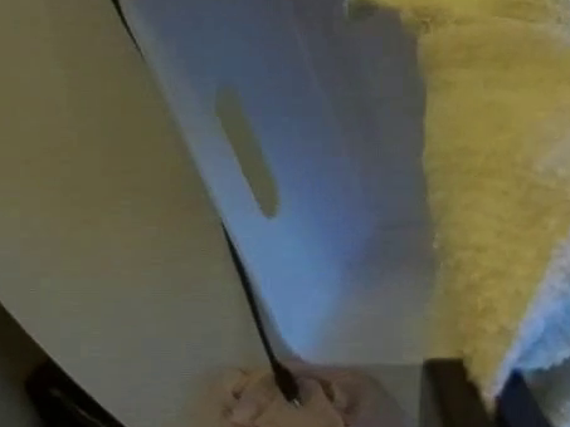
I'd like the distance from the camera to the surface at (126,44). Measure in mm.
766

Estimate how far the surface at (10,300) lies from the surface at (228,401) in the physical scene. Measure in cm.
28

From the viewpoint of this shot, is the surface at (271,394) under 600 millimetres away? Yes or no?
No

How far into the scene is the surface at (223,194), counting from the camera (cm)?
60

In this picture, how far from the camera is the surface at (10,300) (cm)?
105

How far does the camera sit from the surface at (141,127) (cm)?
81

